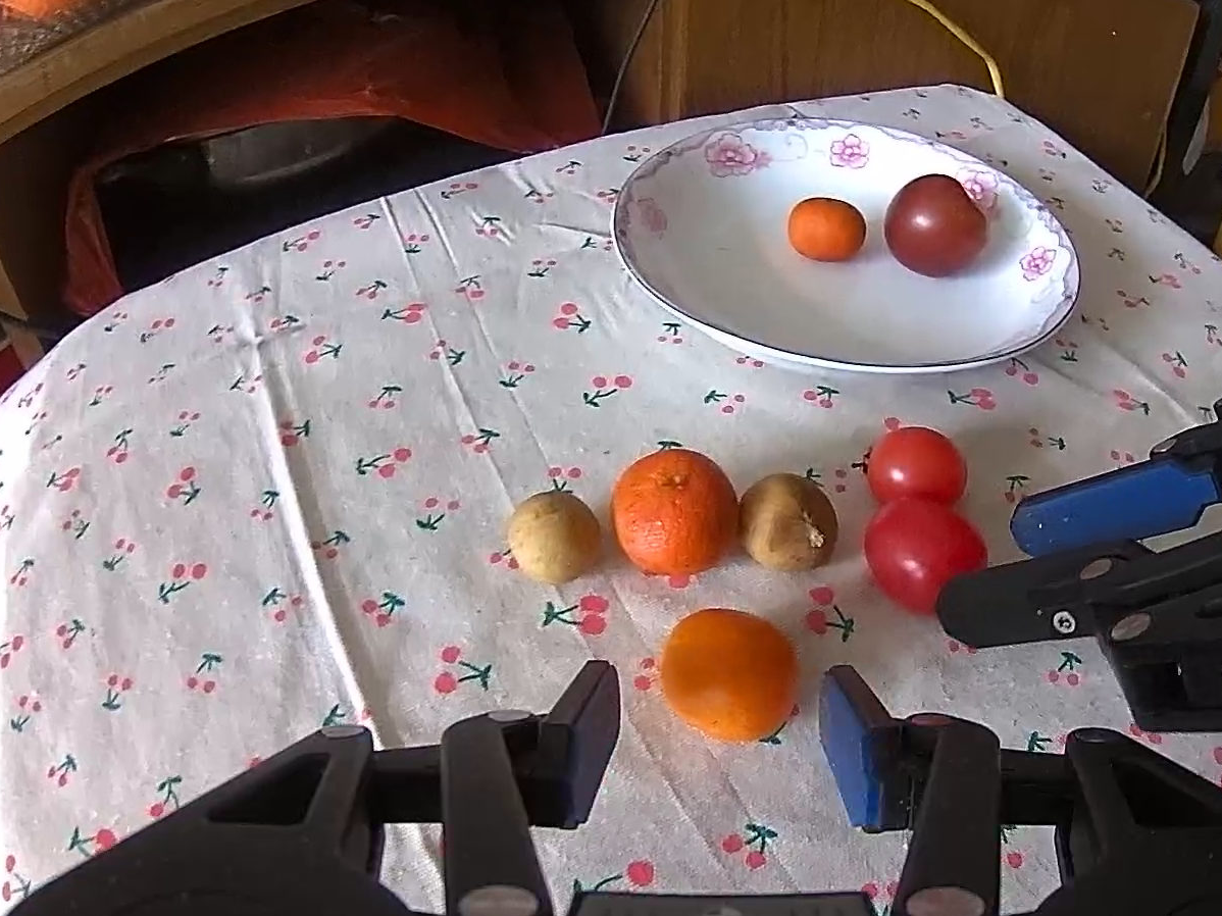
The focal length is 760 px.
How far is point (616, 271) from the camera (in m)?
0.301
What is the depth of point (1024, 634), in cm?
16.0
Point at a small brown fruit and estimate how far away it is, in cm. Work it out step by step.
Pixel: (785, 516)
Opposite edges: (788, 473), (788, 570)
Apparent span = 570 - 473 = 97 px
True span ≈ 2.6 cm
Depth = focal length * true span / apparent span = 760 * 2.6 / 97 = 20.4 cm
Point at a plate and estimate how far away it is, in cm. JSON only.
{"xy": [701, 221], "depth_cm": 30.7}
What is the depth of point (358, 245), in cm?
30.0
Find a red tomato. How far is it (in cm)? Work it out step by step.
Pixel: (916, 544)
Opposite edges: (878, 585), (956, 514)
Apparent span = sqrt((956 - 878)^2 + (585 - 514)^2) = 105 px
True span ≈ 2.9 cm
Depth = focal length * true span / apparent span = 760 * 2.9 / 105 = 21.0 cm
